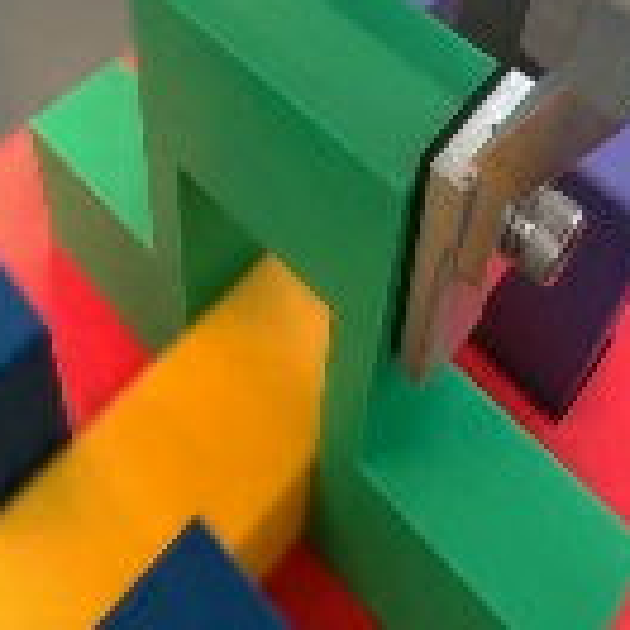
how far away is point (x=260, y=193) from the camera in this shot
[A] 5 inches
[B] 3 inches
A
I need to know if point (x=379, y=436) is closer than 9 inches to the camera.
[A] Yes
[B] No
A
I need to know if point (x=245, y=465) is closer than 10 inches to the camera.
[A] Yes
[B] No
A
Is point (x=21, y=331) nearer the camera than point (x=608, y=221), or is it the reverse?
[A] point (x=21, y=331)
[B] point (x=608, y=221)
A
